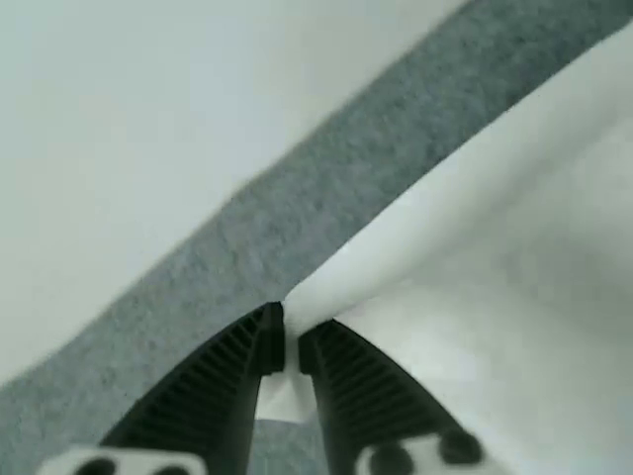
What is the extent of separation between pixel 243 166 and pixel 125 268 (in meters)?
0.114

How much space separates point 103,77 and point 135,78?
0.020 metres

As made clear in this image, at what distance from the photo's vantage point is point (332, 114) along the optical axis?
0.281m

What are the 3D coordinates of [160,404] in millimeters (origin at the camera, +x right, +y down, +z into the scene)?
(-30, 34, 91)

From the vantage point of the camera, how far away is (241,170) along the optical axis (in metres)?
0.298

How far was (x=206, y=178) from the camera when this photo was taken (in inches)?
11.73

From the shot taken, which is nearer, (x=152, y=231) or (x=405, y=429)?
(x=405, y=429)

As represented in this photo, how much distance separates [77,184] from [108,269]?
7.3cm

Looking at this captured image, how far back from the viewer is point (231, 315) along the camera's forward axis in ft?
0.988

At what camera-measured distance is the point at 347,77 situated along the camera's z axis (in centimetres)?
26.9

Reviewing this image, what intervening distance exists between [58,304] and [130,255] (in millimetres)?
69

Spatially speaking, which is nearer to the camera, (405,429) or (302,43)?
(405,429)

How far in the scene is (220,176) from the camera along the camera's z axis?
29.9cm

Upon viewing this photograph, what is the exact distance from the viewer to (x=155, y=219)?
1.009 ft

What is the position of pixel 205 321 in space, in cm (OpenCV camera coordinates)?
(-7.0, 5.9, 30.8)

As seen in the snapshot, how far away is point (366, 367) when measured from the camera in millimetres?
103

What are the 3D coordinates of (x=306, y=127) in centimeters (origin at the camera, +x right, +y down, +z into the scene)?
(-0.1, -6.8, 28.5)

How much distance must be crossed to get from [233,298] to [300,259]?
0.054m

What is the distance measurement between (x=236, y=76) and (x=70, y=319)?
0.218 metres

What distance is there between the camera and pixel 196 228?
1.014ft
